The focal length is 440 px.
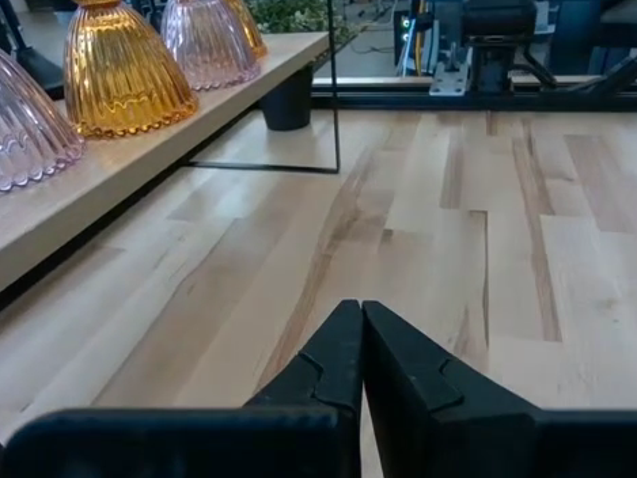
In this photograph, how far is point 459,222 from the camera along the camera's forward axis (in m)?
0.39

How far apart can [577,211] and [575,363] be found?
18.2 centimetres

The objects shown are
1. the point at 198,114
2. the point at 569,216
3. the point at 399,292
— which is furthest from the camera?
the point at 569,216

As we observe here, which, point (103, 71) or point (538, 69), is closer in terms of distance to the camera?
point (103, 71)

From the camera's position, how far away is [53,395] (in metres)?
0.27

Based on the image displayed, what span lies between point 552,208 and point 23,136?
39.7 cm

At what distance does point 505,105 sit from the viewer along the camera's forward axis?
1.980 ft

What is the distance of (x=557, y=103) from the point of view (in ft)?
1.93

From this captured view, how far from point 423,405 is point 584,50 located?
3.365ft

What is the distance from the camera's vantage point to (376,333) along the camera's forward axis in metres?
0.09

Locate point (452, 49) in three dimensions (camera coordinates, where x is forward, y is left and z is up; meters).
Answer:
(0.619, -0.190, 0.268)

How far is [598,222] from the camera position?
37.1 cm

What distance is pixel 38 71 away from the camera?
0.968 feet

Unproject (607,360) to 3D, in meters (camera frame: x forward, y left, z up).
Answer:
(0.256, -0.171, -0.072)

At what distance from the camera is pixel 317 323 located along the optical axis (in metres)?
0.30

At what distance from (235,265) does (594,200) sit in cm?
32.9

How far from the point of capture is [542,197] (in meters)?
0.41

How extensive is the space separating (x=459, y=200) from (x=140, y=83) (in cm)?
30.8

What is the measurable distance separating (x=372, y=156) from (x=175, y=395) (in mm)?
355

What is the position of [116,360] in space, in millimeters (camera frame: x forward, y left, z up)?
(294, 136, -82)

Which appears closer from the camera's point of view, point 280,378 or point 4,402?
point 280,378

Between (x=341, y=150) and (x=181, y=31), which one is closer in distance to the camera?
(x=181, y=31)

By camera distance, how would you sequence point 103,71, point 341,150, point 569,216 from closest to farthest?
point 103,71, point 569,216, point 341,150
